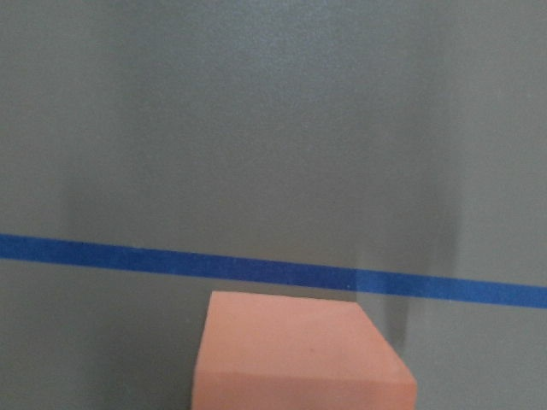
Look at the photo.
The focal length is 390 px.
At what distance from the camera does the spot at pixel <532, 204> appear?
around 17.1 centimeters
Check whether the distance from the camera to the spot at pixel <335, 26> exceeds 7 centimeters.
yes
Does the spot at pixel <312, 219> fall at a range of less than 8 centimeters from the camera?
no
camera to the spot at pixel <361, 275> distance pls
around 16.8 centimeters
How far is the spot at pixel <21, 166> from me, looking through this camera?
around 15.0 centimeters
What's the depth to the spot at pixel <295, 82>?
around 15.5 centimeters
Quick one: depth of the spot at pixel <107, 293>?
around 15.9 centimeters
